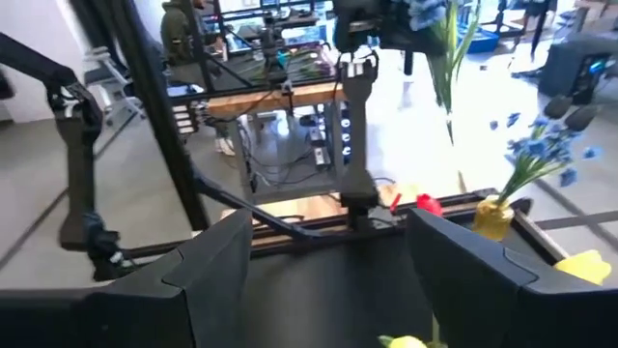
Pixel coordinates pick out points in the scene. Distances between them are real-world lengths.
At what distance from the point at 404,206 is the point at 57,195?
2.996 meters

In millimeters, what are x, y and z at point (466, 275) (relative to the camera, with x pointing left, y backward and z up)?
(-39, -75, -25)

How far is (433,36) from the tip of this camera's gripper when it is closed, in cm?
34.4

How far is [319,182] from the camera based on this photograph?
6.644ft

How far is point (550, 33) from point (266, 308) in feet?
16.493

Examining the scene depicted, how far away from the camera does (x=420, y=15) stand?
0.369m

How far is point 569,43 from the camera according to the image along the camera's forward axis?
3.030m

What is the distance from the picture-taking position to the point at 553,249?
0.658 m

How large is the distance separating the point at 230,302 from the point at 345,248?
27.13 inches

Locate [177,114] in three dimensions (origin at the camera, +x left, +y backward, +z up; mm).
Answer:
(724, -1736, 315)

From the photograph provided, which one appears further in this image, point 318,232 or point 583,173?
point 583,173

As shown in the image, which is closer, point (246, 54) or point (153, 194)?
point (246, 54)

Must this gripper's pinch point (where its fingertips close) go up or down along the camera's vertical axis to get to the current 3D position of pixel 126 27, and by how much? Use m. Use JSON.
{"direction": "up", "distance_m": 0.230}

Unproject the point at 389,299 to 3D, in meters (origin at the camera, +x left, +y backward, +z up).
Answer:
(-0.163, -0.621, -0.254)

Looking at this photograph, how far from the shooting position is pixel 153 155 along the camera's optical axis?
3079 millimetres

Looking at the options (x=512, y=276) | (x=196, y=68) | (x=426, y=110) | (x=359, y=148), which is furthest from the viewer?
(x=426, y=110)

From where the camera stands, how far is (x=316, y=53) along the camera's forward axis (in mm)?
2241

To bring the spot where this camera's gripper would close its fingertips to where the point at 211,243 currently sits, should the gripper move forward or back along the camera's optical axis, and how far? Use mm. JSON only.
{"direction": "back", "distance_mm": 33}

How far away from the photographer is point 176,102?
5.599 ft

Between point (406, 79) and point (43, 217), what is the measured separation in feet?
13.411

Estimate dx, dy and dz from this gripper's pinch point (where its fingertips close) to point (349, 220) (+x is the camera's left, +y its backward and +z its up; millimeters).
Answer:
(-92, -662, -103)

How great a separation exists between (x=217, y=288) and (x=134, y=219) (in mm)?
2521

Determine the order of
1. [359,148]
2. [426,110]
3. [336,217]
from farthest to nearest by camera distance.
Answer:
[426,110], [336,217], [359,148]

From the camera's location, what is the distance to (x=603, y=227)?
176.1 centimetres

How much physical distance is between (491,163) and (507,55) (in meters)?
3.095

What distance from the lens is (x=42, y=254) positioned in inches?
80.89
